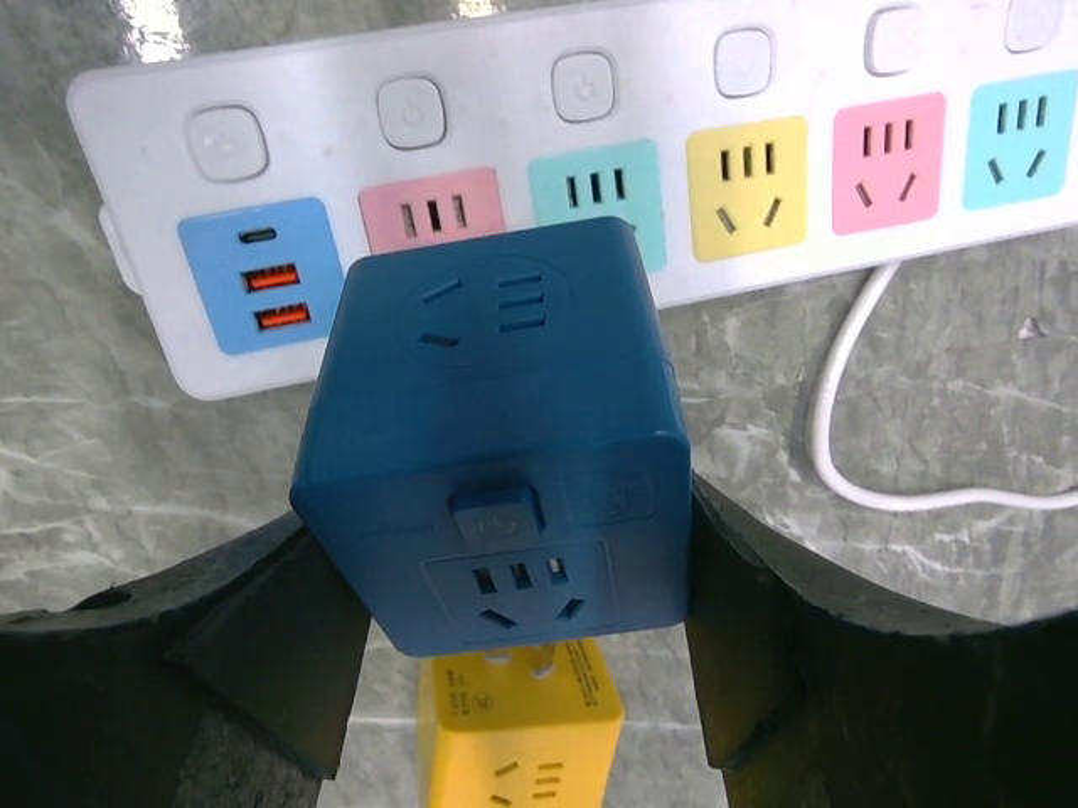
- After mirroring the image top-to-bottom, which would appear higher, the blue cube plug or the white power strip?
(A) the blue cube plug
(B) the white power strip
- (A)
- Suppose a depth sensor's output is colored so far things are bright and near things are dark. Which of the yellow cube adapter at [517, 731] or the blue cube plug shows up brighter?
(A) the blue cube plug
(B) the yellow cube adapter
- (B)
